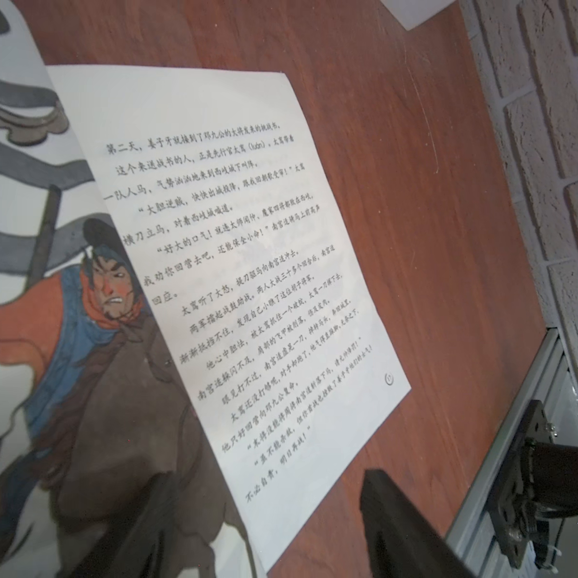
Ignoring left-right and up-down, how far ahead of the fingers along the gripper's pointing direction is the text page seen at x=242, y=259 in meters? Just the number. -> 0.096
How far should you strafe to line up with the text page seen at x=242, y=259 in meters? Just the number. Use signs: + is right. -> -0.017
